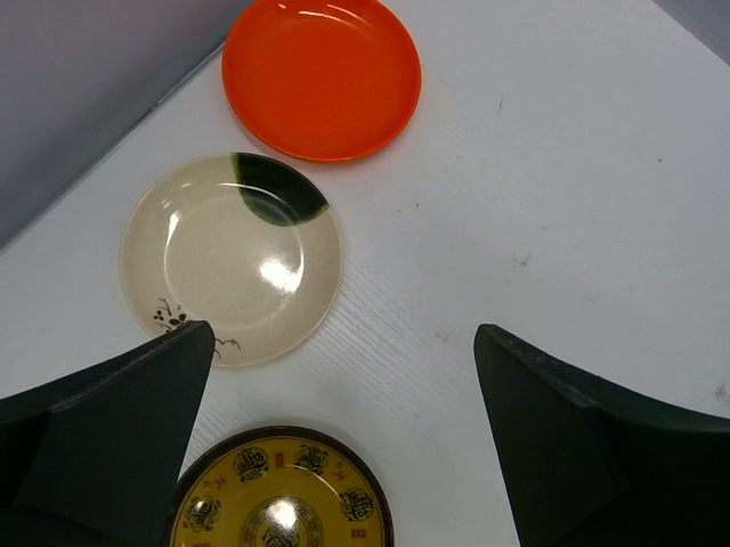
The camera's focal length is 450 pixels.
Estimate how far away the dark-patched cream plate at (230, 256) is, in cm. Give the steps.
Actual size ~ 15.2 cm
Edges: (133, 209), (333, 302)
Size in the image = sqrt((333 - 133)**2 + (302 - 209)**2) = 221 px
Depth = focal length * actual size / size in the image = 450 * 15.2 / 221 = 31.0 cm
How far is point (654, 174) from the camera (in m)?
0.376
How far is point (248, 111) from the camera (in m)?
0.330
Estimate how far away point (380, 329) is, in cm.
32.5
